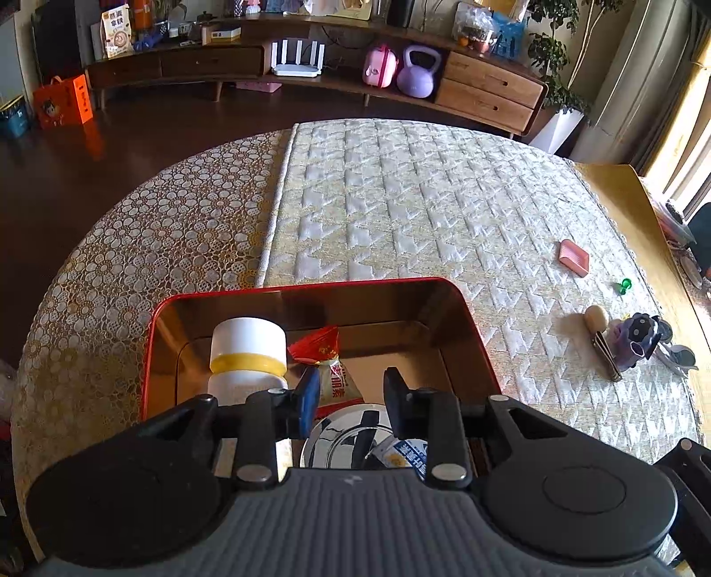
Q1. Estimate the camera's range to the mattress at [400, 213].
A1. Roughly 329 millimeters.

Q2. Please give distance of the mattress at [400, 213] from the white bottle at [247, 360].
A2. Roughly 227 millimeters.

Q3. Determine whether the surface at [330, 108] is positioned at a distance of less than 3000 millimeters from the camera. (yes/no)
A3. Yes.

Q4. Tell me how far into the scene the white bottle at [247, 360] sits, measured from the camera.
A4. Roughly 164 millimeters.

